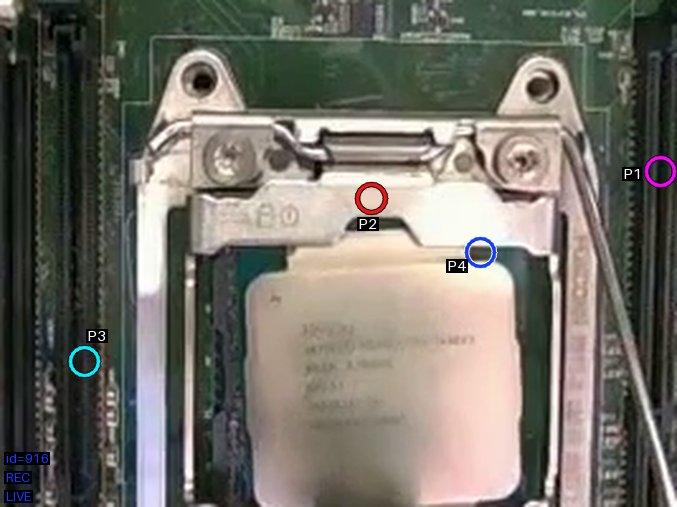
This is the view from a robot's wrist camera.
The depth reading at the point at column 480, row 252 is 16 centimetres.
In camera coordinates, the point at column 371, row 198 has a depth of 16 centimetres.
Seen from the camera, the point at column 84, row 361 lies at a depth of 16 centimetres.
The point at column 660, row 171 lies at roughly 17 centimetres from the camera.
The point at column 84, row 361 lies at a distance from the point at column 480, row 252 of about 7 centimetres.
